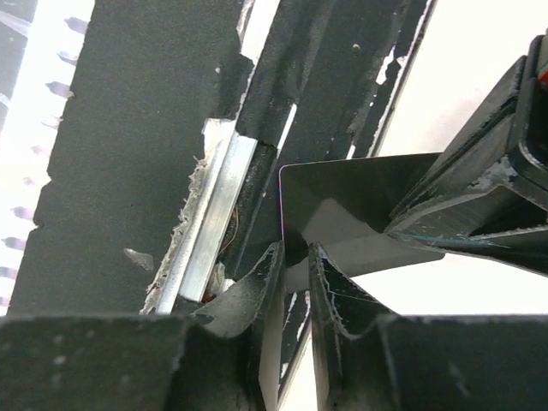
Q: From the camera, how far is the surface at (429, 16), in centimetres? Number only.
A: 15.1
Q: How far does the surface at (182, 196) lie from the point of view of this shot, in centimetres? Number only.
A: 13.9
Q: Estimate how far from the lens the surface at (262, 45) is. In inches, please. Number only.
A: 5.2
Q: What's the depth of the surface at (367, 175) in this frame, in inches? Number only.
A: 6.0
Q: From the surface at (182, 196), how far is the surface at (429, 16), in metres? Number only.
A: 0.125
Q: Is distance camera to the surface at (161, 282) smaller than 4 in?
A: no
